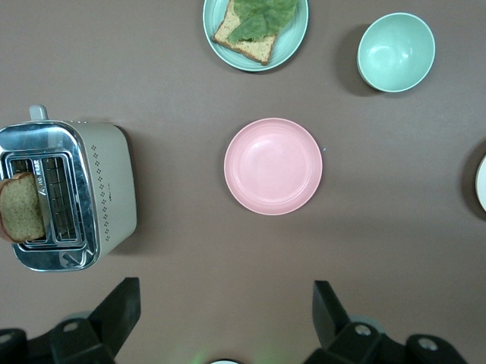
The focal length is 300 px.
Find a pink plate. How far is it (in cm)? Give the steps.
Pixel: (272, 159)
Edges: (224, 166), (322, 166)
Size in pixels = 322 − 224 = 98 px
True size ≈ 20.1 cm
Depth = focal length × true size ÷ size in pixels = 300 × 20.1 ÷ 98 = 61.5 cm
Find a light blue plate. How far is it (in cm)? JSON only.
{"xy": [291, 37], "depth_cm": 56.5}
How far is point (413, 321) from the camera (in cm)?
66.0
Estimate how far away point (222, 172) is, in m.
0.63
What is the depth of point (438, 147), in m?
0.59
